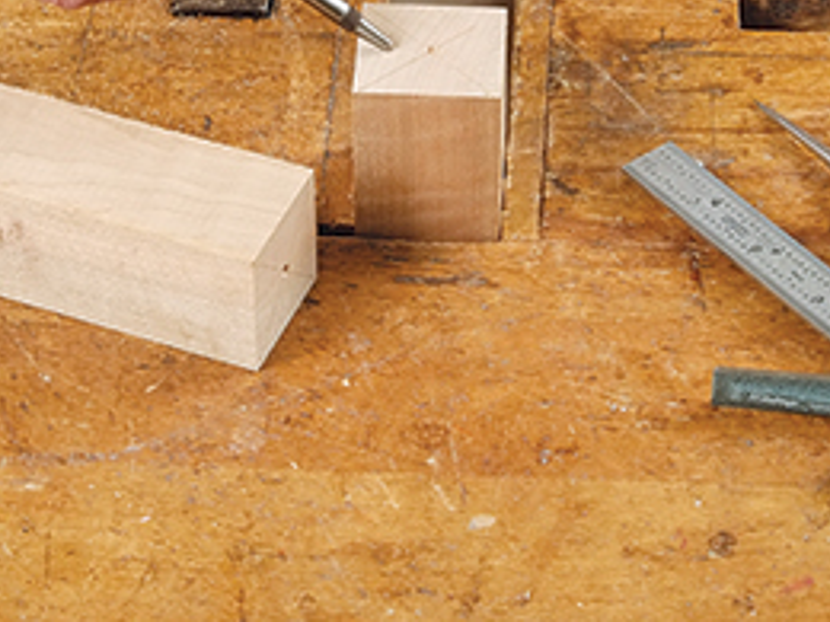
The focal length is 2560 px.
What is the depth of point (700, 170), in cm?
73.1
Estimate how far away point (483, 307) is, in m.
0.700
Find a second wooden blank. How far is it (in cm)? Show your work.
Pixel: (432, 125)
Edge pixels: (426, 240), (438, 7)
Span in the image = sqrt((438 - 426)^2 + (240 - 7)^2) = 233 px
True span ≈ 6.4 cm
Depth = focal length * true span / span in the image = 2560 * 6.4 / 233 = 70.3 cm
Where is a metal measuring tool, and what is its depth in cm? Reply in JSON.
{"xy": [822, 295], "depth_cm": 69.4}
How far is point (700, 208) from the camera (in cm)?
71.8
